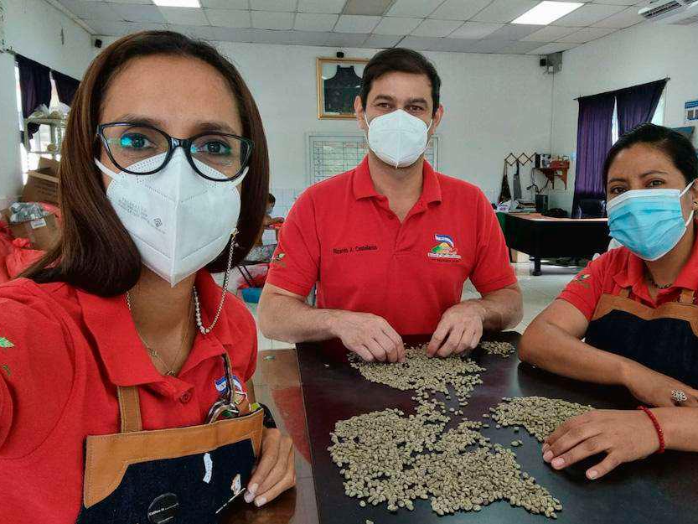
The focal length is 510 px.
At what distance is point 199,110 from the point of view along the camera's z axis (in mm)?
930

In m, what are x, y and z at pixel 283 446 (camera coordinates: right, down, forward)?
(-0.12, 0.35, 0.98)

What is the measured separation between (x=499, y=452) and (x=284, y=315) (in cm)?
101

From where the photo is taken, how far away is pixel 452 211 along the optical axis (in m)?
2.03

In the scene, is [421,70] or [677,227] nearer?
[677,227]

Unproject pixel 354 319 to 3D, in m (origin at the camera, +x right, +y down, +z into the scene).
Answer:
(0.02, 0.17, 1.53)

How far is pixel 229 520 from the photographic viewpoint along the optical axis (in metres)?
0.85

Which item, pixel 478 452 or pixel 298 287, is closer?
pixel 478 452

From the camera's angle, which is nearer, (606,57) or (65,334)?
(65,334)

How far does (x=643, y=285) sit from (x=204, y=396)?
1.32m

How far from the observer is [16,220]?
467cm

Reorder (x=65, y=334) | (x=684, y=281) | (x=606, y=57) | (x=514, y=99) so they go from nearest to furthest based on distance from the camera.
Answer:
(x=65, y=334), (x=684, y=281), (x=606, y=57), (x=514, y=99)

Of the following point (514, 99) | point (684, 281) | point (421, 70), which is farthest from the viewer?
point (514, 99)

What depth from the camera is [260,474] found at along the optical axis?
0.90 m

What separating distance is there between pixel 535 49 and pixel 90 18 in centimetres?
710

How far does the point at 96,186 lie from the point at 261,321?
3.45ft

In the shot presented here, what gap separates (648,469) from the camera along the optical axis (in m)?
0.90

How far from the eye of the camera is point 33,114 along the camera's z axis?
5.65 metres

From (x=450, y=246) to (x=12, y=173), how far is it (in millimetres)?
5149

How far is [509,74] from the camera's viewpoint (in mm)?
9328

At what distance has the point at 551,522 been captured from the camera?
0.75 m

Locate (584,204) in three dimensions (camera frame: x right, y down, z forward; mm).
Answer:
(3880, -939, 8184)

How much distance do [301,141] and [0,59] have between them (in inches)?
180
